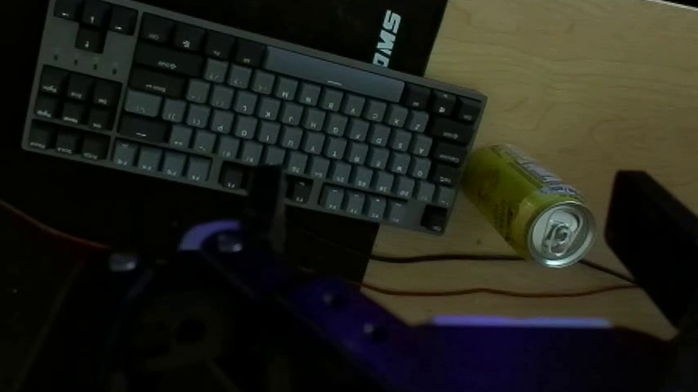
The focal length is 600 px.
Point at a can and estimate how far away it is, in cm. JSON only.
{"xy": [523, 193], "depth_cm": 46.4}
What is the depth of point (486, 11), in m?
0.526
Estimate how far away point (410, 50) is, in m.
0.524
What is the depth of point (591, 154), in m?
0.571
